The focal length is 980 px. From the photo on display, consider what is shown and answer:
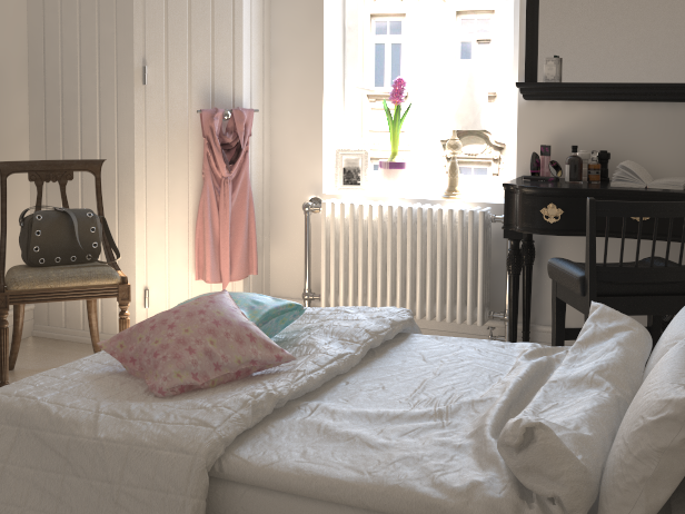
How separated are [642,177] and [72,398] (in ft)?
8.44

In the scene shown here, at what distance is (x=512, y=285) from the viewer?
4180 mm

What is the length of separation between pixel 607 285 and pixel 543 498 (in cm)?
171

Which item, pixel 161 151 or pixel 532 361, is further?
pixel 161 151

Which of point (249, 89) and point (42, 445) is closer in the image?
point (42, 445)

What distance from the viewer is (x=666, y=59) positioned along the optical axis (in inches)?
161

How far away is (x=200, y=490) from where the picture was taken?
196cm

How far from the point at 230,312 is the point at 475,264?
7.00 feet

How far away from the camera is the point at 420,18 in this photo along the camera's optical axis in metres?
4.73

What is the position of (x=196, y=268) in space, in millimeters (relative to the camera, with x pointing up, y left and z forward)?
(-52, 679, 4566)

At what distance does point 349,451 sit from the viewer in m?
2.06

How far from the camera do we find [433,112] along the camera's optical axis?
4.46 meters

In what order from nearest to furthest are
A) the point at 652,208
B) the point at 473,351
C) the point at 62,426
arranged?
the point at 62,426, the point at 473,351, the point at 652,208

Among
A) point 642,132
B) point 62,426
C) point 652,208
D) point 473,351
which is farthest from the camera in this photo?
point 642,132

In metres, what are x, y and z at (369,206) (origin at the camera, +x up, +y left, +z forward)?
(0.24, -0.13, 4.55)

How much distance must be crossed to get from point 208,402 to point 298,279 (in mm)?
2747

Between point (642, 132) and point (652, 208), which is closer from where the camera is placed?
point (652, 208)

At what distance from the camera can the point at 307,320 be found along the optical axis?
298 cm

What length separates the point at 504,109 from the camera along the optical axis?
465 cm

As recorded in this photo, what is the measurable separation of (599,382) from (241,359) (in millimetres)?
835

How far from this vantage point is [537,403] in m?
2.22

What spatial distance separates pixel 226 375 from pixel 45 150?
262 cm

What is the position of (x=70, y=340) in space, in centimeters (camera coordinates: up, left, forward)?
(-40, 130, 471)
